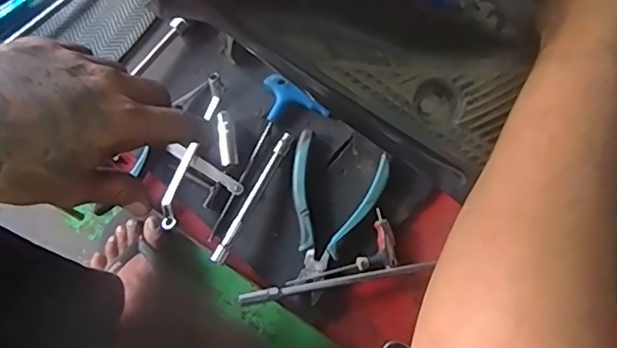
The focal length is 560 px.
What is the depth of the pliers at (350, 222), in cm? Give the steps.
Edge pixels: (384, 152), (285, 284)
Physical size across the line of sight ≈ 18.1 cm
Size in pixels = √((384 − 285)² + (284 − 152)²) = 165 px
Distance from the camera = focal length × physical size ÷ size in pixels = 560 × 18.1 ÷ 165 = 61.4 cm
